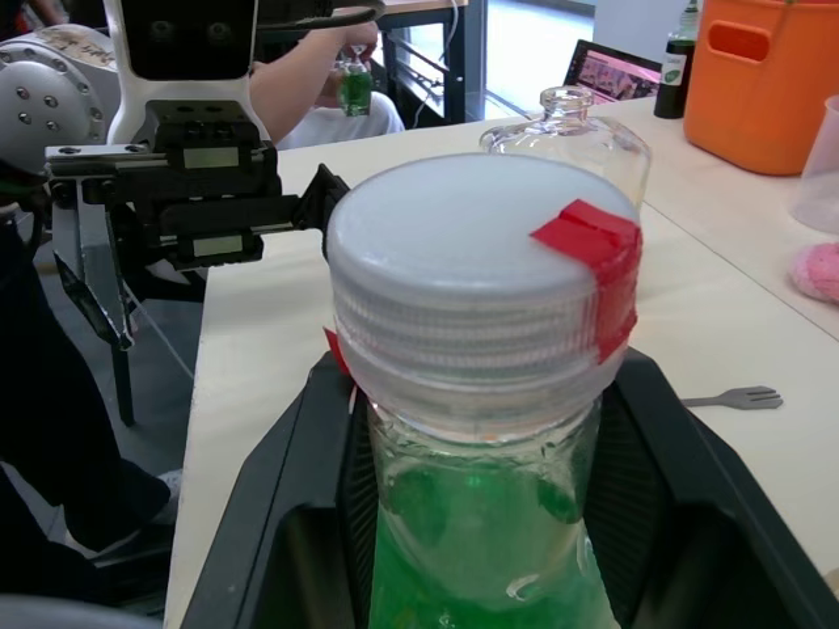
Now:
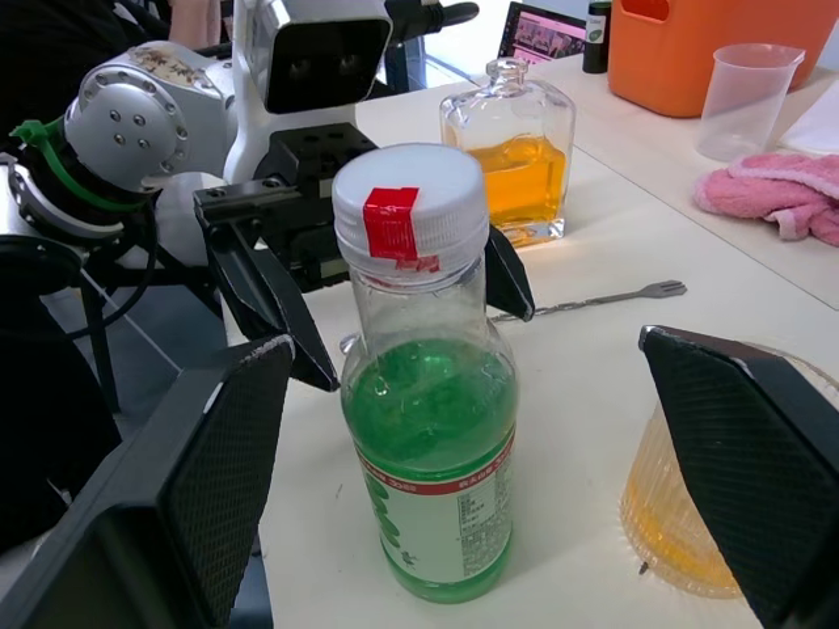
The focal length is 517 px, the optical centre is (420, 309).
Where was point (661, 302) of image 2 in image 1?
[745, 413]
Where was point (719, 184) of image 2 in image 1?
[826, 262]
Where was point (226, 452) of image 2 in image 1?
on the gripper
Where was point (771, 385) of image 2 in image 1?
on the gripper
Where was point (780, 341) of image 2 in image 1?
out of view
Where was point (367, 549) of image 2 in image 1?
out of view
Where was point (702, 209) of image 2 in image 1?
[801, 291]
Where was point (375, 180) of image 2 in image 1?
moved
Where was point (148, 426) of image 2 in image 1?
on the gripper
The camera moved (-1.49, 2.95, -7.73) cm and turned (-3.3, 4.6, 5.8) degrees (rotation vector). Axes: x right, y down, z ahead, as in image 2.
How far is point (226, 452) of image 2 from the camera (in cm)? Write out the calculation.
Match in image 1: it moves with the camera, so can't triangulate
Estimated depth ~ 7.0 cm
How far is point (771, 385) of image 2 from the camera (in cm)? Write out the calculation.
Match in image 1: it moves with the camera, so can't triangulate
Estimated depth ~ 6.8 cm
